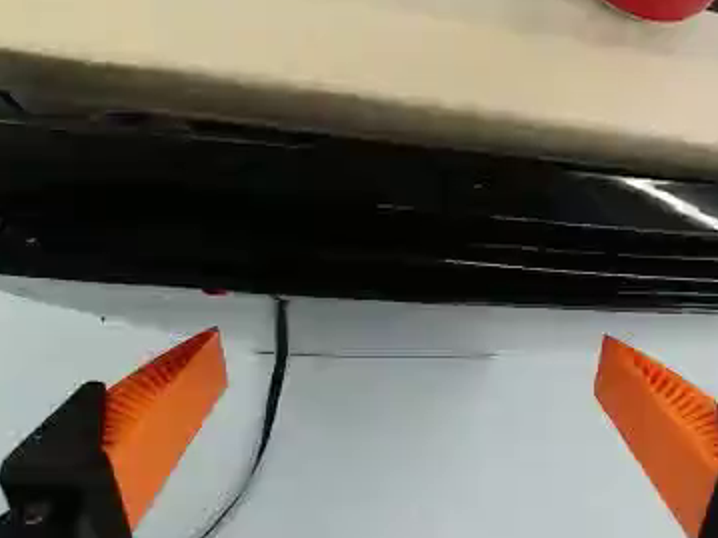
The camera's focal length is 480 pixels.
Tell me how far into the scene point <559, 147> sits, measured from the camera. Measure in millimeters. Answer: 139 millimeters from the camera.
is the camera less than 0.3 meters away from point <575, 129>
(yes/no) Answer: yes
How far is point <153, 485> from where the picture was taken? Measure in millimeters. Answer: It's 145 millimeters away.
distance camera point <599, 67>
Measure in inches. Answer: About 5.3 inches from the camera.
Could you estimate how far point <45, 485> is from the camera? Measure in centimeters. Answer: Maybe 11.7 centimeters.
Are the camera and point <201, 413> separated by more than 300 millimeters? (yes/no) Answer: no
